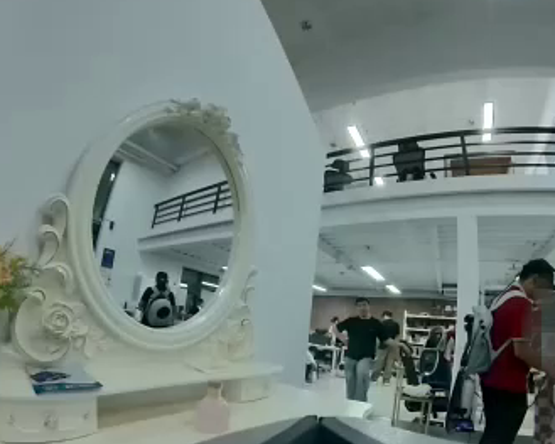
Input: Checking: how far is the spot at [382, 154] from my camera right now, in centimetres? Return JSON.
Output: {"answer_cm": 368.6}
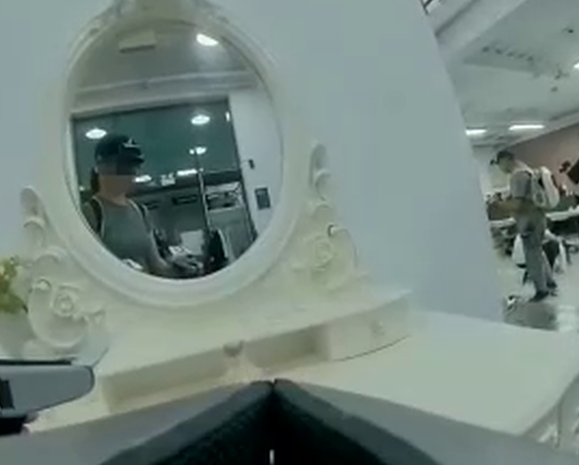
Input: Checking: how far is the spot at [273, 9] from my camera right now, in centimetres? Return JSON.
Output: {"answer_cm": 69.4}
